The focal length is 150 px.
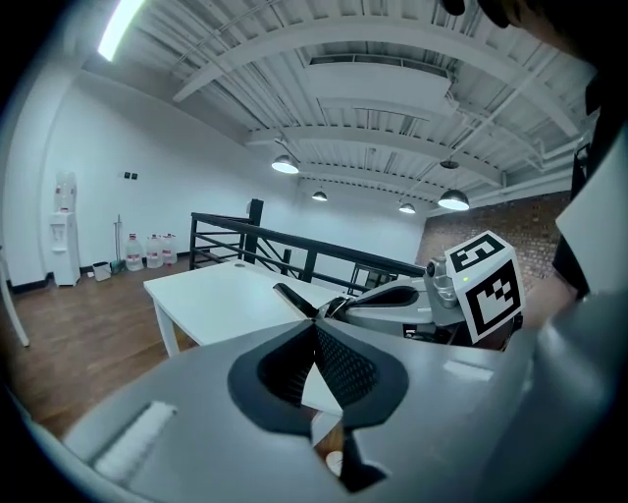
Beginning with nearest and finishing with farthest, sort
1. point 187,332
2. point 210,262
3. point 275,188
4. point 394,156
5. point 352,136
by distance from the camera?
point 187,332
point 210,262
point 352,136
point 394,156
point 275,188

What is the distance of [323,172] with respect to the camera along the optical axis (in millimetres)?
4228

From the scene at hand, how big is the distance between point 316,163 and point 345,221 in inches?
98.53

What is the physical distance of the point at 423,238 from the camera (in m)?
5.010

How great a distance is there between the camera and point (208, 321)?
334 millimetres

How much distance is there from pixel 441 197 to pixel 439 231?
2955mm

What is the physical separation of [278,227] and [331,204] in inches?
90.73

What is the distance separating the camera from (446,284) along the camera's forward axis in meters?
0.123

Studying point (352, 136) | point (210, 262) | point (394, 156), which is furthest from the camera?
point (394, 156)

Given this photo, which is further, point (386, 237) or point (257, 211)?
point (386, 237)

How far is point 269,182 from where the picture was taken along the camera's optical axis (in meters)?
4.156

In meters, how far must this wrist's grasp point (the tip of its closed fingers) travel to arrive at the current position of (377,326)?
0.080

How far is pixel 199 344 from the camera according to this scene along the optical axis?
264mm

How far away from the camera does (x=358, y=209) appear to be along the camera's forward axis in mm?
5577

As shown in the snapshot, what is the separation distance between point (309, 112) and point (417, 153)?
1945 millimetres

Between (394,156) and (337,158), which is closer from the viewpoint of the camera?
(394,156)

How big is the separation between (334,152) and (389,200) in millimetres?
3090

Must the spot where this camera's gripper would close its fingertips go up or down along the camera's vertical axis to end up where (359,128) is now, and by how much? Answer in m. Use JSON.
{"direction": "up", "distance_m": 2.159}

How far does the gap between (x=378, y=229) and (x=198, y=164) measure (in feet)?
18.955

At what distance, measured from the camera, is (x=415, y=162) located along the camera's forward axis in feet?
8.691

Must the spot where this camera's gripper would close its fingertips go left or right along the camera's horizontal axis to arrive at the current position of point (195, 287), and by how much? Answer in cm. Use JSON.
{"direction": "left", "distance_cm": 45.1}

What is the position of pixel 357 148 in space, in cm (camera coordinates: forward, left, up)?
(288.6, -99.2, 221.1)

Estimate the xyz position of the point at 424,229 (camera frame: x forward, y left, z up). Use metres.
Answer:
(5.017, -4.370, 0.715)

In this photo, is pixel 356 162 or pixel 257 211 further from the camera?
pixel 356 162

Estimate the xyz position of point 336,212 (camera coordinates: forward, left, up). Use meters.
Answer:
(5.838, -0.917, 1.407)

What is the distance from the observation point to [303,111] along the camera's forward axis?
6.545 ft

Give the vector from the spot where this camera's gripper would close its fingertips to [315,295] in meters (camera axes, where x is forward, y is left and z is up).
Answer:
(0.597, -0.003, -0.181)
